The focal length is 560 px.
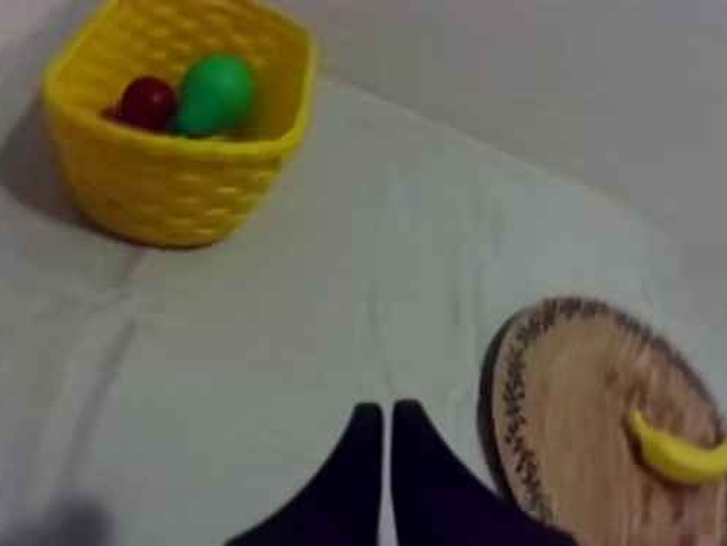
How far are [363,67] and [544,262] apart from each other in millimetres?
289

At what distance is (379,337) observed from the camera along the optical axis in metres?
0.406

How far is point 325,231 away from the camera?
45.8cm

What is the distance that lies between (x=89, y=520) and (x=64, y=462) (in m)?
0.036

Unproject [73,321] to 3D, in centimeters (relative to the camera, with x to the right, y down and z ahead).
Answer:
(-18.5, 3.1, 32.3)

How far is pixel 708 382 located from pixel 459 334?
301mm

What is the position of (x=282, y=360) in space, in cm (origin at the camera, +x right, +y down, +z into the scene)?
(-5.4, 5.8, 36.6)

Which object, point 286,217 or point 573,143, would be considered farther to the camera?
point 573,143

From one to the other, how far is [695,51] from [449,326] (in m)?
0.428

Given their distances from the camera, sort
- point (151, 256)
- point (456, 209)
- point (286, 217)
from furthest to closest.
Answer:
point (456, 209), point (286, 217), point (151, 256)

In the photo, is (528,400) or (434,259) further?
(434,259)

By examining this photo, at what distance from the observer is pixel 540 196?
601 mm

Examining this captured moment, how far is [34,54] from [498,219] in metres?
0.502

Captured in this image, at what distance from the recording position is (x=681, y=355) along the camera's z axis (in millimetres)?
498

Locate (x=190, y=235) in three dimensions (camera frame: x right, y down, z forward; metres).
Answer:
(-0.118, -0.025, 0.372)

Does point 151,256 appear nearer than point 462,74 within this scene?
Yes

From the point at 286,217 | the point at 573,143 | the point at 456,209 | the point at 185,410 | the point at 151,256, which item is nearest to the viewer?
the point at 185,410

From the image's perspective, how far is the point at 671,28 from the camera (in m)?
0.502

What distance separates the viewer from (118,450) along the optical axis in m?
0.285

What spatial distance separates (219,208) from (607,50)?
0.448 meters

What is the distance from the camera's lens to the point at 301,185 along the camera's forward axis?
0.485m

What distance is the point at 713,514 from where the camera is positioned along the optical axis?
381 millimetres

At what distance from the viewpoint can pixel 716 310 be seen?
0.587 m
